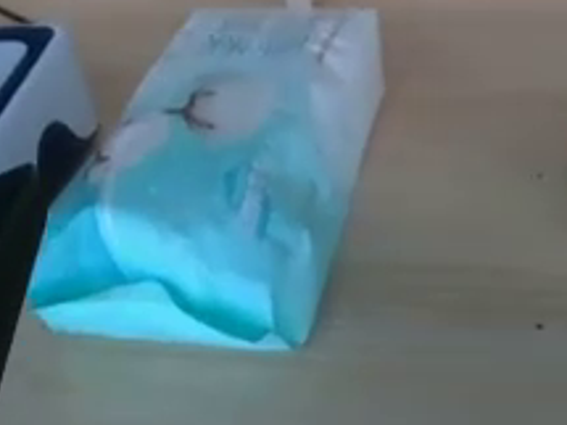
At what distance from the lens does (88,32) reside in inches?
23.24

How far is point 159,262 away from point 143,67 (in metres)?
0.260

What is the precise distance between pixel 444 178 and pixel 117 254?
16.6 centimetres

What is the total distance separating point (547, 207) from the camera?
37.6 centimetres

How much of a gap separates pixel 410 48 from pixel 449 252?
187mm

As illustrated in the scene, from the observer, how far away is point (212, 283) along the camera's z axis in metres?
0.309

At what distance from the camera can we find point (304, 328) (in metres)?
0.326

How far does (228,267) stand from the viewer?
1.010ft

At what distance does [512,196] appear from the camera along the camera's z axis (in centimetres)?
38.5

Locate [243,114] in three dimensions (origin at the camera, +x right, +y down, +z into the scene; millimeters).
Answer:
(-17, -41, 363)

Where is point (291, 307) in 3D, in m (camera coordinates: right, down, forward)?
(0.002, 0.035, 0.315)

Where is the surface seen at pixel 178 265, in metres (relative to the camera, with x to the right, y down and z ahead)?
(-0.038, 0.019, 0.310)

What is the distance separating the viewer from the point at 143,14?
23.55 inches

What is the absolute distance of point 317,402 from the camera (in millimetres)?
306

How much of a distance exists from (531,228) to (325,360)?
111 millimetres

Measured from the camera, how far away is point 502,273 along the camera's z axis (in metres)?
0.346

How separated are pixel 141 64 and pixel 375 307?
0.909 ft

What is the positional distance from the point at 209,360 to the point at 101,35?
32.2 cm
